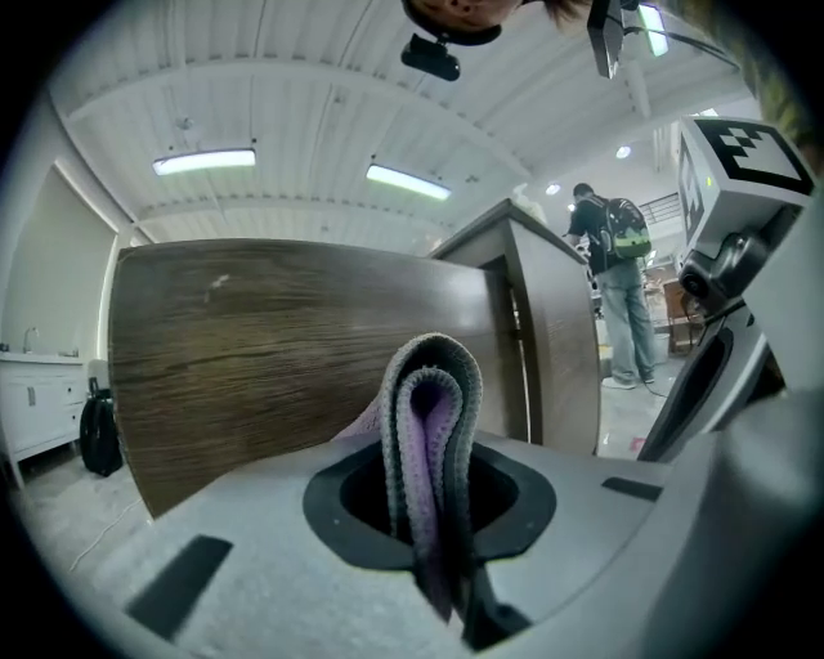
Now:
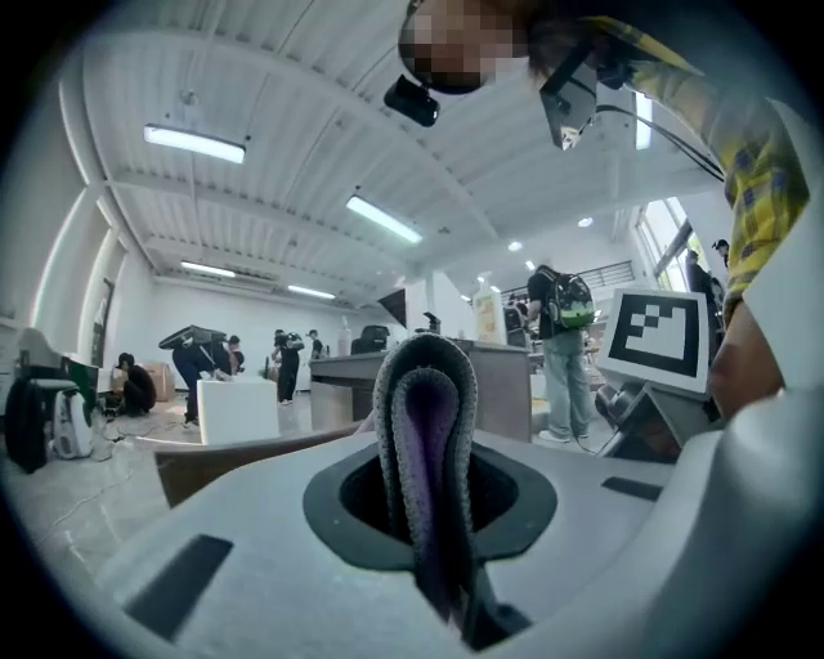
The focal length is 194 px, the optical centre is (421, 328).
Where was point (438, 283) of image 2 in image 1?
hidden
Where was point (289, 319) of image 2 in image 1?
hidden
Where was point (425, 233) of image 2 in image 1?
[453, 187]
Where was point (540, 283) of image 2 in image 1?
[587, 214]
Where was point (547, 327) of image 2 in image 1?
[600, 260]
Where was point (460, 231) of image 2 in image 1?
[489, 178]
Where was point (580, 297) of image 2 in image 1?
[633, 225]
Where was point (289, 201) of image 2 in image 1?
[310, 188]
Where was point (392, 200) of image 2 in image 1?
[410, 160]
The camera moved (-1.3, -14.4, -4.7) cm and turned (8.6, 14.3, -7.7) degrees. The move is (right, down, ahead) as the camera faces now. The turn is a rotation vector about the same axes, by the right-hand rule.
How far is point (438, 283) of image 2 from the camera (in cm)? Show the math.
Same point in image 1: hidden, so can't triangulate
Depth by eye ≈ 410.0 cm
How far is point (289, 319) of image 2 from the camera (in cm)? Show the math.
Same point in image 1: hidden, so can't triangulate
Depth by eye ≈ 447.3 cm
